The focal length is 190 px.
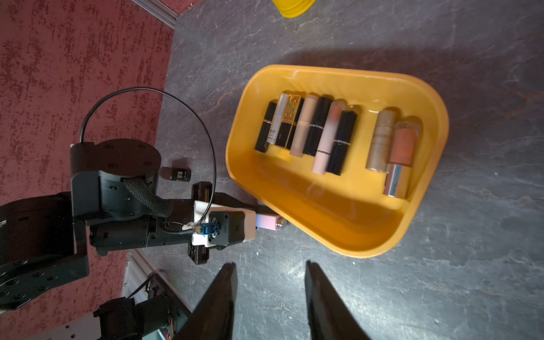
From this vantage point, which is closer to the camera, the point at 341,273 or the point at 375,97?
the point at 375,97

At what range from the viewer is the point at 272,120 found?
1.005ft

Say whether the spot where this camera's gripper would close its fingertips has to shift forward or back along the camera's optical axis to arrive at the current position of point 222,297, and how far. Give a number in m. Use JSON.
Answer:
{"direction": "back", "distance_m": 0.019}

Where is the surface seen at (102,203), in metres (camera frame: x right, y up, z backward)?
(-0.162, -0.034, -0.187)

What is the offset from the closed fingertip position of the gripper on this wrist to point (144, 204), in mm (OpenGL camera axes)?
(-131, 13, -106)

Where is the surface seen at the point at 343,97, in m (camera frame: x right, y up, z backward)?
(0.098, 0.083, -0.247)

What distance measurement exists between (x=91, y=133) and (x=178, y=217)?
52.6 centimetres

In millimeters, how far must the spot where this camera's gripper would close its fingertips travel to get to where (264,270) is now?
247

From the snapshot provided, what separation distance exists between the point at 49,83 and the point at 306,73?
2.144 ft

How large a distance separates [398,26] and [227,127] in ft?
1.039

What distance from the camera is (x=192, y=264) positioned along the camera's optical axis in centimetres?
43.7

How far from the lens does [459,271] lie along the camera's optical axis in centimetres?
18.2

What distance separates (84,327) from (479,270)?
1.848ft

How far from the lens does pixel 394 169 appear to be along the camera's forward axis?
0.663 feet

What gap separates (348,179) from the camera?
0.814 ft

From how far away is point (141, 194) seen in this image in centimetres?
19.0

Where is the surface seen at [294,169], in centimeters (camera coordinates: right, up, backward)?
(4.1, -0.5, -29.7)

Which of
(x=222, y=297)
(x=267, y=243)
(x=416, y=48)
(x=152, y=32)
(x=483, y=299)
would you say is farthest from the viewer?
(x=152, y=32)

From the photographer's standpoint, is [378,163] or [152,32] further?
[152,32]

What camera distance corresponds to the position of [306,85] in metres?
0.262

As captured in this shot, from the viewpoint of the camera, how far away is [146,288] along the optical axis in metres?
0.521

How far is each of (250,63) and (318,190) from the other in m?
0.277

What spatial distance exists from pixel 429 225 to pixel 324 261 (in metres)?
0.126

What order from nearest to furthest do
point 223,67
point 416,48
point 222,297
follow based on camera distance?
point 222,297 < point 416,48 < point 223,67

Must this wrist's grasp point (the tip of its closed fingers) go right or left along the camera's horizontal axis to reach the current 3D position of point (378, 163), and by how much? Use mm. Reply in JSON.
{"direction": "right", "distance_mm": 123}

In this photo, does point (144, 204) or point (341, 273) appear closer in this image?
point (144, 204)

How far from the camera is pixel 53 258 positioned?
174 mm
